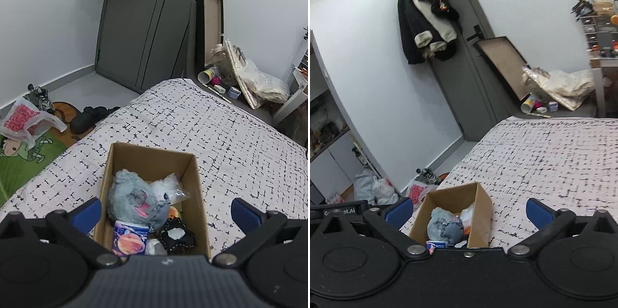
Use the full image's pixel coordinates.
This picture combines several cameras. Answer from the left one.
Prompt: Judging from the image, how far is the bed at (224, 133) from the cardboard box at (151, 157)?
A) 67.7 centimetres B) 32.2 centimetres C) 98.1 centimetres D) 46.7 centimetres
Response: B) 32.2 centimetres

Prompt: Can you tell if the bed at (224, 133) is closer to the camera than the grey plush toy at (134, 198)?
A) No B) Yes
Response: A) No

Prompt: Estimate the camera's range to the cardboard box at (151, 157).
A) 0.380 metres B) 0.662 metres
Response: A) 0.380 metres

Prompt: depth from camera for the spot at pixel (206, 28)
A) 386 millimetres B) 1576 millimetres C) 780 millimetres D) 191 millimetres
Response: C) 780 millimetres

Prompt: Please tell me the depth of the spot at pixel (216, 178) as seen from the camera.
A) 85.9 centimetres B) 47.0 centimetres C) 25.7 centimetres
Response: B) 47.0 centimetres

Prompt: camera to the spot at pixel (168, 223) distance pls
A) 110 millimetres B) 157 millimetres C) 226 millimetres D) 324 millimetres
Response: D) 324 millimetres

